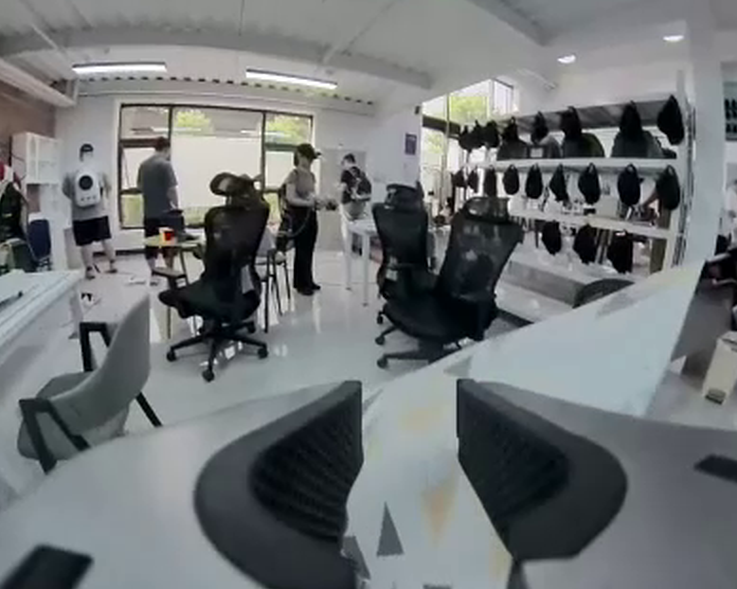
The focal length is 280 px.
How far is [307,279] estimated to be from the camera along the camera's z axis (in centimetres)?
311.3

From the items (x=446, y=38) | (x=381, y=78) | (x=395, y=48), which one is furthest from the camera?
(x=381, y=78)

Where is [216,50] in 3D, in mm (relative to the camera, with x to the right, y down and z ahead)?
(-1778, -2580, 2303)

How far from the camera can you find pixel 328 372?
182.9cm

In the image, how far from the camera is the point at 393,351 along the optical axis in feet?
6.756

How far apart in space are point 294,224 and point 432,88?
9.253 ft

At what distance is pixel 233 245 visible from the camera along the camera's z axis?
156.4cm

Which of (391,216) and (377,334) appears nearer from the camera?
(391,216)

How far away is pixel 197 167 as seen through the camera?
4100mm

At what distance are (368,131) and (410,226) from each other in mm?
3947

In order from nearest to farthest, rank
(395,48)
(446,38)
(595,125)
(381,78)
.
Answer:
(595,125)
(446,38)
(395,48)
(381,78)

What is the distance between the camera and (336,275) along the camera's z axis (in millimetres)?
3696

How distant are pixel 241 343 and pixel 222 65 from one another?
373.7 cm

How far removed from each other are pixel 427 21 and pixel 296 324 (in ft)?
10.262

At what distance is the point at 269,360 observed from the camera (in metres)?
1.891

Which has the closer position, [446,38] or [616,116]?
[616,116]

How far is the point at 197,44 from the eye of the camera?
2182 mm

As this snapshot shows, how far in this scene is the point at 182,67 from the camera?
289.8 centimetres

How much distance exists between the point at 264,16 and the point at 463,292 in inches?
125.76

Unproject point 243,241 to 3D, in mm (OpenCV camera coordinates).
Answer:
(-744, -296, 1626)

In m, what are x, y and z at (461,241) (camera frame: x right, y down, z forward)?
(0.600, -0.336, 1.759)

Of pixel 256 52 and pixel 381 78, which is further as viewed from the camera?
pixel 381 78

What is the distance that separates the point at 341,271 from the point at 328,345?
1844mm
